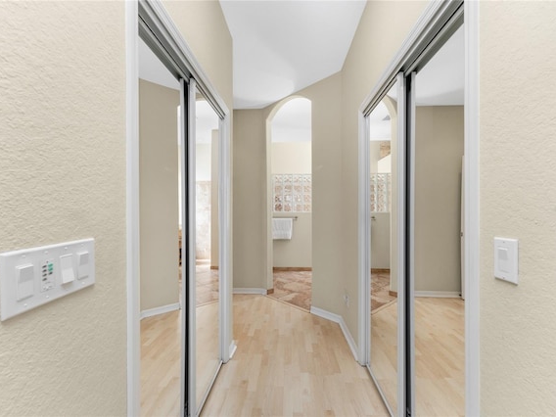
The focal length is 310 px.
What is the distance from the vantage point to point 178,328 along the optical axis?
1545 mm

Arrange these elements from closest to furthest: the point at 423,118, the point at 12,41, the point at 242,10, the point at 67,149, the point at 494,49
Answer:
the point at 12,41 → the point at 67,149 → the point at 494,49 → the point at 423,118 → the point at 242,10

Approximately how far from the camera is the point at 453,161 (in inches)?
44.6

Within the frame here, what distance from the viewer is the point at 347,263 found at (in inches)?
111

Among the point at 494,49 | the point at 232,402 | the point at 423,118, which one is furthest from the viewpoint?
the point at 232,402

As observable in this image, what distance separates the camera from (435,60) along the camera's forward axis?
133 centimetres

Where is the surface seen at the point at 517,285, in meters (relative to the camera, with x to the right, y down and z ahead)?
(0.57, 0.18, 0.73)

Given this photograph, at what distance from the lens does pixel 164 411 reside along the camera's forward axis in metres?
1.37

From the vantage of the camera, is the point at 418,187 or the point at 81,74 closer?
the point at 81,74

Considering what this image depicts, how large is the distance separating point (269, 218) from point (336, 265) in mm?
1316

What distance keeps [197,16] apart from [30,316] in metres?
1.63

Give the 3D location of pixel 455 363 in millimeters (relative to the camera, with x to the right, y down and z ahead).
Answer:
(635, 555, 1098)

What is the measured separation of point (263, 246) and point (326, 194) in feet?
4.41

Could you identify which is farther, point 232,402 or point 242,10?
point 242,10

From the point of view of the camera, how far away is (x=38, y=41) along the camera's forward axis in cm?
58

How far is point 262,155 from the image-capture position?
4.22 metres

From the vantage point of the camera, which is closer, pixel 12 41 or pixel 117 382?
pixel 12 41

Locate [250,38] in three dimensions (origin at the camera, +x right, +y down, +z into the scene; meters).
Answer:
(-0.24, -1.45, 2.61)

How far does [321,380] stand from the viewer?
6.90ft

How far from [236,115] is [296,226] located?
7.88 feet

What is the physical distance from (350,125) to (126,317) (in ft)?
7.72

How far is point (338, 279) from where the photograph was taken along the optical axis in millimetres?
3170

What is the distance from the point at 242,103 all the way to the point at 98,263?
3.64 metres
